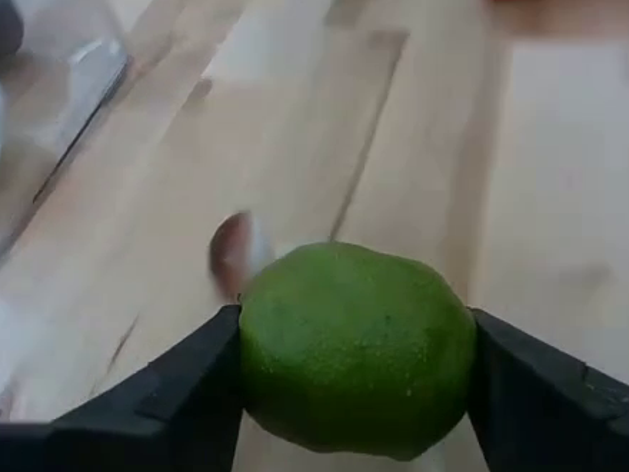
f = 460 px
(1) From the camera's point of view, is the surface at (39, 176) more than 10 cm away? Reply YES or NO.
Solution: YES
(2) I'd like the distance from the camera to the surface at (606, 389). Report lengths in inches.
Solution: 2.6 in
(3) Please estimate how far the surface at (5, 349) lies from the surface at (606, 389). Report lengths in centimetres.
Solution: 16.7 cm
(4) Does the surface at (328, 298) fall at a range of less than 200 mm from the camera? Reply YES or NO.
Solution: YES
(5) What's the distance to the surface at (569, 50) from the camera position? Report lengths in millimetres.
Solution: 189 mm
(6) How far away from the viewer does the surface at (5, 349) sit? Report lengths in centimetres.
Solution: 14.9 cm
